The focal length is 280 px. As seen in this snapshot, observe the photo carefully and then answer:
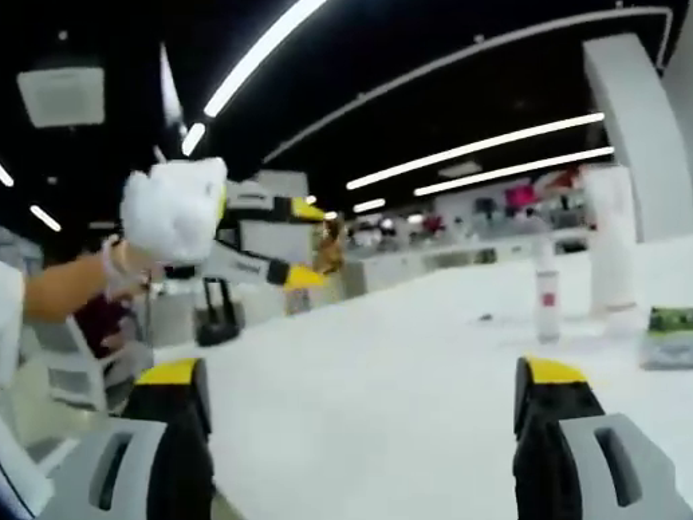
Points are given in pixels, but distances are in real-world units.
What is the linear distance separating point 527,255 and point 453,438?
97.20 inches

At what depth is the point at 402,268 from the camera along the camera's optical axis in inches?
120.46

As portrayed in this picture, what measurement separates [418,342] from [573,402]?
0.338 metres

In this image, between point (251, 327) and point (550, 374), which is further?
point (251, 327)

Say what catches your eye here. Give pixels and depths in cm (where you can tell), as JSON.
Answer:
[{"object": "green packet", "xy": [688, 331]}, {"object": "small red-capped bottle", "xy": [548, 300], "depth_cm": 26.3}, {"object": "tall white bottle", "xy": [611, 240]}]

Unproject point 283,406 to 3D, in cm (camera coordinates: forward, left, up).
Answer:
(25.4, 6.4, -14.8)

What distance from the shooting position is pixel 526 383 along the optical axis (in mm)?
82

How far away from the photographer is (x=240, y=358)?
0.411 meters

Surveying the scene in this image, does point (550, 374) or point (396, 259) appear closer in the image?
point (550, 374)

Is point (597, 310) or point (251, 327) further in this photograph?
point (251, 327)

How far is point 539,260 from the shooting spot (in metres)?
0.272

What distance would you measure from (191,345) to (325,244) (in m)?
0.397

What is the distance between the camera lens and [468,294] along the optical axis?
24.98 inches

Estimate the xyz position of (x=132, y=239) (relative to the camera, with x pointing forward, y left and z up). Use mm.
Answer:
(161, 154, 11)

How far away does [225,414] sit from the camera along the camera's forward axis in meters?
0.237

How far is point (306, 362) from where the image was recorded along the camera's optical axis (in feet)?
1.239

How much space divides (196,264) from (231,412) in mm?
153

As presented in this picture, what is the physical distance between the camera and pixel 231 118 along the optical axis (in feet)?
11.407
